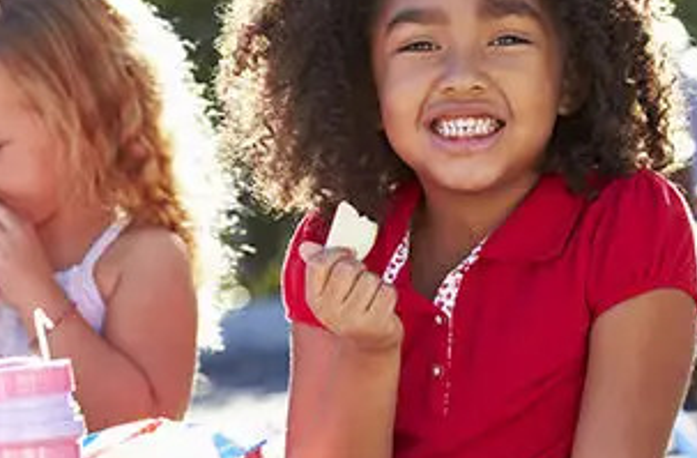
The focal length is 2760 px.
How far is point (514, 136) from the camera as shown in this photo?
275 cm

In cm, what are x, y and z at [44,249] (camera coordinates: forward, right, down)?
(335, -37, 3)

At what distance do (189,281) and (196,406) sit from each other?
5960mm

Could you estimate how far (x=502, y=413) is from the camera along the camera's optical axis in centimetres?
271

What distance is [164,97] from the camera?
137 inches

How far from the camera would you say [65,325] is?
125 inches

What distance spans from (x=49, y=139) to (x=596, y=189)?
0.82 metres

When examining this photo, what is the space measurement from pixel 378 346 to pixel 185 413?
2.14 ft

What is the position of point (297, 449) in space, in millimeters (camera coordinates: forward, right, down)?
(2785, -51, 223)

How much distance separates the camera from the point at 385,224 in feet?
9.57

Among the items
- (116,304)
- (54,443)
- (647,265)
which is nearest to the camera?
(54,443)

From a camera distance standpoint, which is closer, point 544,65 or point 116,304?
point 544,65

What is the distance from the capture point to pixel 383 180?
2936 millimetres

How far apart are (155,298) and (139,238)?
3.8 inches

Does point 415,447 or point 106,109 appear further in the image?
point 106,109

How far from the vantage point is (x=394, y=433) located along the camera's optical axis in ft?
9.11

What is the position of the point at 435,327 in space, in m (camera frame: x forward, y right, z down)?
(2.78, 0.09, 0.10)

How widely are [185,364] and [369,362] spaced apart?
64 cm

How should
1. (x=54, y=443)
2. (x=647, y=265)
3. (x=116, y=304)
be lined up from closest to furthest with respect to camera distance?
(x=54, y=443)
(x=647, y=265)
(x=116, y=304)

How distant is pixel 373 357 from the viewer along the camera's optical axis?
2662mm

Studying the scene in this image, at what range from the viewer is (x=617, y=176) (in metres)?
2.79

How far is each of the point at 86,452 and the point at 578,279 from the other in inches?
21.9
